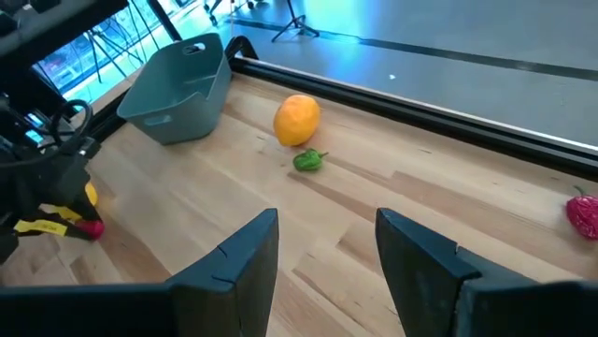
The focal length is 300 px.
the wrinkled red pepper at x=582, y=205 L-R distance from jaws (inches) ... right: 9.0
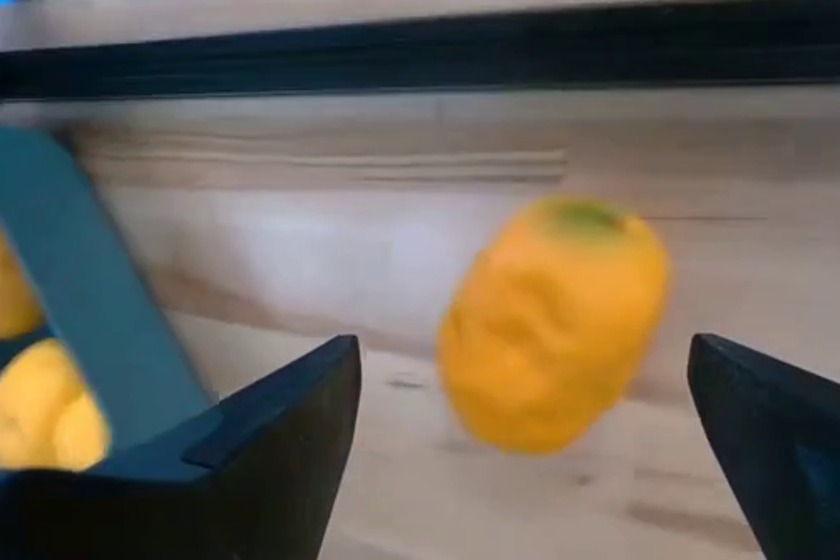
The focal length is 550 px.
the yellow toy lemon at x=558, y=303 L-R distance from jaws (inches) ... right: 0.3
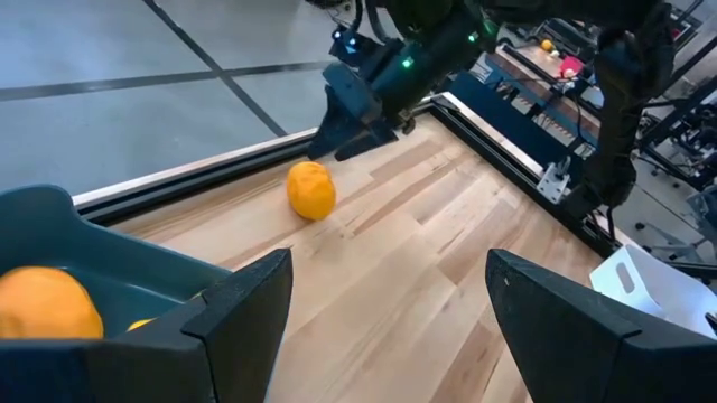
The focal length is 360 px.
the orange-yellow round fruit at x=309, y=185 L-R distance from jaws (inches) ... left: 2.7
